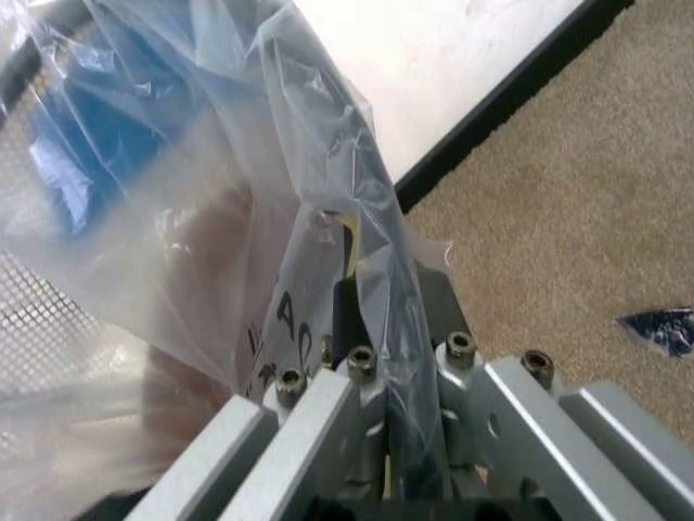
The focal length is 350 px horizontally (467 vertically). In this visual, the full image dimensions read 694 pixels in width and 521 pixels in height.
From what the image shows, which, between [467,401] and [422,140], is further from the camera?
[422,140]

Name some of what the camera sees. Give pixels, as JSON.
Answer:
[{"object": "bag", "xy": [185, 206]}]

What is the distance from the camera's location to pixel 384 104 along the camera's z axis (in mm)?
442

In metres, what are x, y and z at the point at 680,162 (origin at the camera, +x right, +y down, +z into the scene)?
(0.366, -0.082, 0.376)

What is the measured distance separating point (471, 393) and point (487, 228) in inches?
16.85

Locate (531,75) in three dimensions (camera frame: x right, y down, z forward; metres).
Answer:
(0.259, -0.192, 0.475)

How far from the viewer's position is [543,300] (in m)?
0.408

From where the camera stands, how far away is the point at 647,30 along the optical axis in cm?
43.6

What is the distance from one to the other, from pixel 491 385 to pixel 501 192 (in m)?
0.452

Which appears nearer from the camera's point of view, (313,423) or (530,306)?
(313,423)

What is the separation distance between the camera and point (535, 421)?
0.065m

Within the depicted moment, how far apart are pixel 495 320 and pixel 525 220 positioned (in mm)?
107

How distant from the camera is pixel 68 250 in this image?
18.8 cm

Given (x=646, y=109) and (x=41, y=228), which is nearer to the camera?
(x=41, y=228)

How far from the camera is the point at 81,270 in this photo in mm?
191

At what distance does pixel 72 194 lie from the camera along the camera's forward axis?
0.597ft

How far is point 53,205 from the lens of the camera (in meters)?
0.180

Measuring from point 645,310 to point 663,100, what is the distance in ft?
0.646
